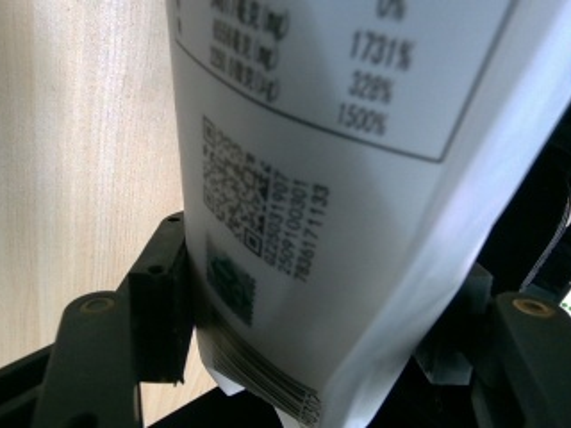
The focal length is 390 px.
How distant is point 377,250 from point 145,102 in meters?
0.164

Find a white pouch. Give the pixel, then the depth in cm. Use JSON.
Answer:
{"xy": [323, 205], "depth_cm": 5.4}

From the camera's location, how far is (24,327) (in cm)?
19.4

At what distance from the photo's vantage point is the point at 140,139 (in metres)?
0.192

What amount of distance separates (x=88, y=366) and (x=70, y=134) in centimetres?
14.2

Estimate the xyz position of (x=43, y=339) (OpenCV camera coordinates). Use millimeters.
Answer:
(-136, 71, 206)

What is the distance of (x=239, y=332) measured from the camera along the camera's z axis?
0.249 feet

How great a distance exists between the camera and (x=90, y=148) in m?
0.175

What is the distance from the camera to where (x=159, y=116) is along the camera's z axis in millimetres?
195

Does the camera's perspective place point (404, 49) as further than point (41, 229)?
No

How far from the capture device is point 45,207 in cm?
17.3

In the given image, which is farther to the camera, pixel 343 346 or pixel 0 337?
pixel 0 337

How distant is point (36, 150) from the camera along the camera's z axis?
158 mm

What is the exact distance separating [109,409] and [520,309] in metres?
0.070

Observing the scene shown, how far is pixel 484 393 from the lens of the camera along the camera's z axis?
0.244ft

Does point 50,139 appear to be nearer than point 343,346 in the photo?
No

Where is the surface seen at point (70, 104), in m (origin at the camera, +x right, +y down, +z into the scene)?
(-0.093, -0.047, 0.160)
